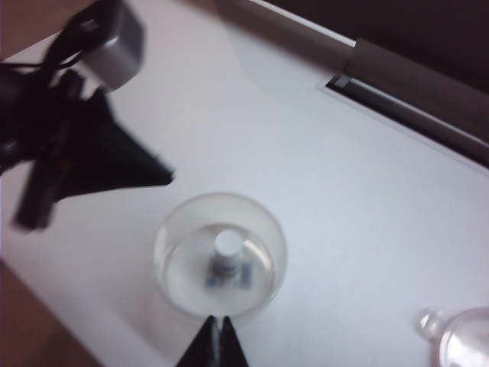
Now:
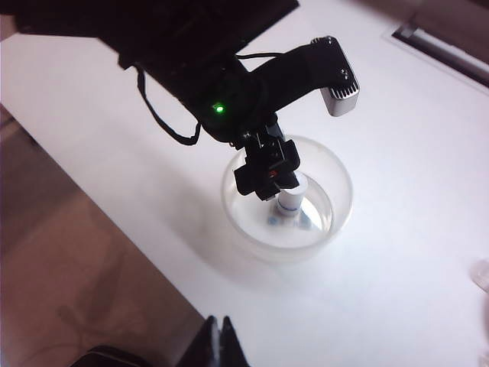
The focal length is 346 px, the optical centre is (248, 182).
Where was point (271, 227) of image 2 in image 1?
[210, 289]
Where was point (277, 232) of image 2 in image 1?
[216, 294]
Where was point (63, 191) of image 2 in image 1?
hidden
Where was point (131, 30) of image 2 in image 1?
moved
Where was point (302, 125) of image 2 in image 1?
[242, 177]
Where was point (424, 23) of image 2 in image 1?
[358, 72]
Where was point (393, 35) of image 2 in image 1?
[326, 85]
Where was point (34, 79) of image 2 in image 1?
out of view
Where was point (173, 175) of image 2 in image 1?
[106, 238]
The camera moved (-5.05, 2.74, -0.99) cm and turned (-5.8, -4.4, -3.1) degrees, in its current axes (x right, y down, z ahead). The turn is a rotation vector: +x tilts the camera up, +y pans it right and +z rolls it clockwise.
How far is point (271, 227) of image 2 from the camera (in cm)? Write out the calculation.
In image 1: (210, 289)
Lens distortion: small
Without the rotation = (210, 289) rotated by (5.8, 4.4, 3.1) degrees = (233, 250)
Parallax in x = 233 - 271 = -38 px
Pixels from centre = 233 - 248 = -15 px
Depth = (focal length * move right - pixels from centre * move ahead) / parallax = (346 * (-5.05) - (-15) * (-0.99)) / (-38) = (-1747.3 - 14.85) / (-38) = -1762.15 / (-38) = 46.4 cm
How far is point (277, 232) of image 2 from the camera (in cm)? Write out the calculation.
In image 1: (216, 294)
Lens distortion: small
Without the rotation = (216, 294) rotated by (5.8, 4.4, 3.1) degrees = (238, 255)
Parallax in x = 238 - 277 = -39 px
Pixels from centre = 238 - 248 = -10 px
Depth = (focal length * move right - pixels from centre * move ahead) / parallax = (346 * (-5.05) - (-10) * (-0.99)) / (-39) = (-1747.3 - 9.9) / (-39) = -1757.2 / (-39) = 45.1 cm
